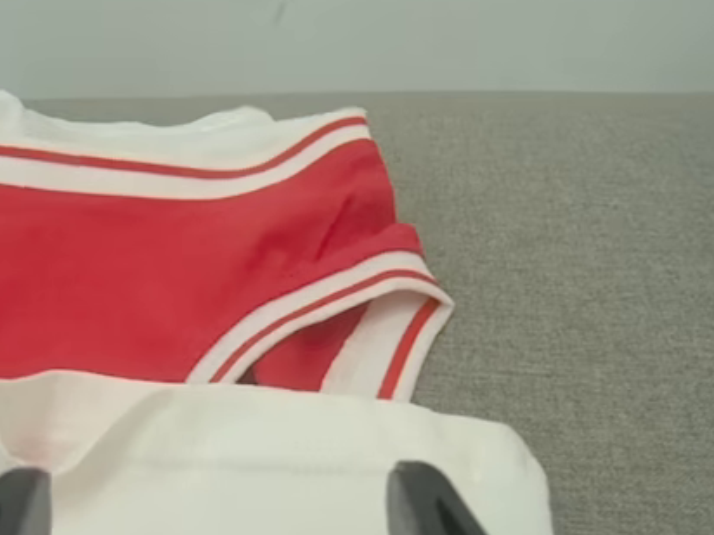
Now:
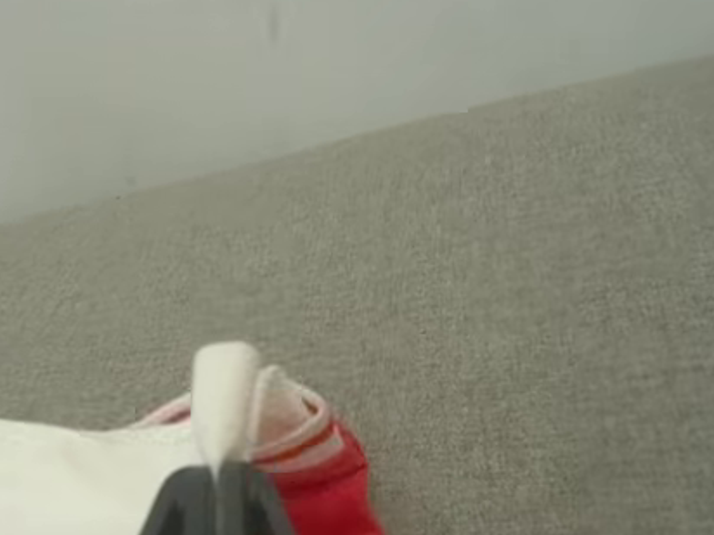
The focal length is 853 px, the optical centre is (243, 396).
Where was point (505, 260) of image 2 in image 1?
[477, 145]
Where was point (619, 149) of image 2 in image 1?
[556, 106]
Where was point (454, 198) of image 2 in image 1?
[440, 114]
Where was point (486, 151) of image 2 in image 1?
[461, 97]
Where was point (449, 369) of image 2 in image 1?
[439, 188]
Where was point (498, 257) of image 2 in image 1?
[472, 143]
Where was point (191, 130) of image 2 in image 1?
[194, 90]
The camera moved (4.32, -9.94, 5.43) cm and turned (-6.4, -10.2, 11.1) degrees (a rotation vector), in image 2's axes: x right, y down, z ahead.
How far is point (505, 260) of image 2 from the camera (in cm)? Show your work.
Same point in image 1: (477, 145)
Lens distortion: small
With the camera's turn undone = (477, 145) rotated by (6.4, 10.2, -11.1) degrees = (594, -44)
Disparity in y = -44 - 260 = -304 px
Pixels from centre = -44 - 396 = -440 px
Depth = (focal length * move down - pixels from centre * move ahead) / disparity = (853 * (-9.94) - (-440) * 5.43) / (-304) = (-8478.82 - (-2389.2)) / (-304) = -6089.62 / (-304) = 20.0 cm
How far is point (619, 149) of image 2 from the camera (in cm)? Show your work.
Same point in image 1: (556, 106)
Lens distortion: small
With the camera's turn undone = (556, 106) rotated by (6.4, 10.2, -11.1) degrees = (681, -114)
Disparity in y = -114 - 149 = -263 px
Pixels from centre = -114 - 396 = -510 px
Depth = (focal length * move down - pixels from centre * move ahead) / disparity = (853 * (-9.94) - (-510) * 5.43) / (-263) = (-8478.82 - (-2769.3)) / (-263) = -5709.52 / (-263) = 21.7 cm
